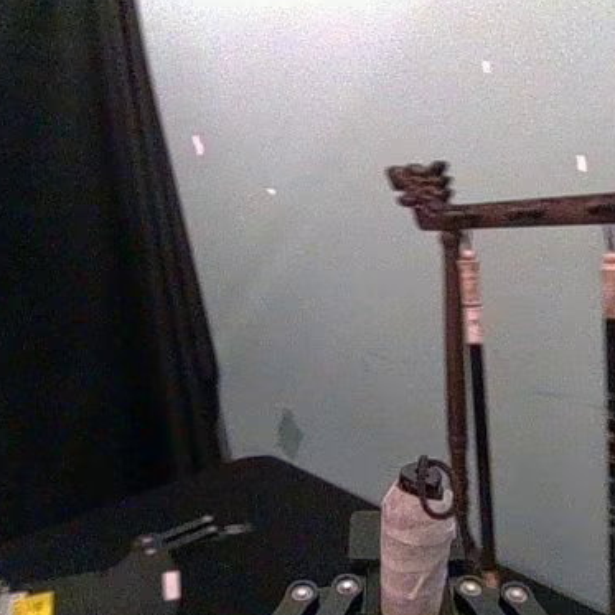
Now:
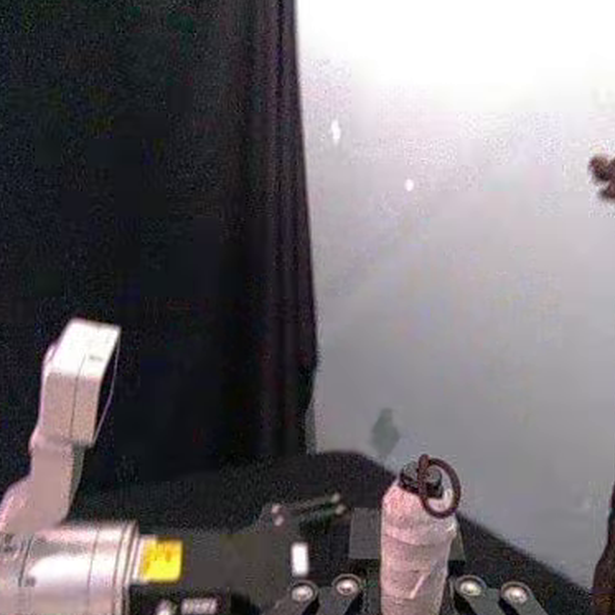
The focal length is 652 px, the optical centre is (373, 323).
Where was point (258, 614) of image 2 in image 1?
out of view
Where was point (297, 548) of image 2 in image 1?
[168, 576]
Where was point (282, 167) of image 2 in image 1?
[152, 185]
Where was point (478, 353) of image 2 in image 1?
[357, 346]
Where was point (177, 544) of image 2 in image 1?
[47, 595]
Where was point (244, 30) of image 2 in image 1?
[89, 51]
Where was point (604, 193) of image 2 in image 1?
[401, 202]
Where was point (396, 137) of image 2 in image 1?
[252, 145]
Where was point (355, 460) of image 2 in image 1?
[265, 464]
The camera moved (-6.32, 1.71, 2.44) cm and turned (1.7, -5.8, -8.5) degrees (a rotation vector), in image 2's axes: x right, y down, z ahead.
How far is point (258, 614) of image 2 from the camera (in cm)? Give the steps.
Match in image 1: out of view, so can't triangulate
Depth: about 35.1 cm
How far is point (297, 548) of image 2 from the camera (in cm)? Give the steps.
Match in image 1: (168, 576)
Lens distortion: small
Corrected for the turn = (168, 576) rotated by (-1.7, 5.8, 8.5) degrees = (201, 563)
Parallax in x = 201 - 297 = -96 px
Pixels from centre = 201 - 373 = -172 px
Depth = (focal length * move right - pixels from centre * move ahead) / parallax = (652 * (-6.32) - (-172) * 2.44) / (-96) = (-4120.64 - (-419.68)) / (-96) = -3700.96 / (-96) = 38.6 cm
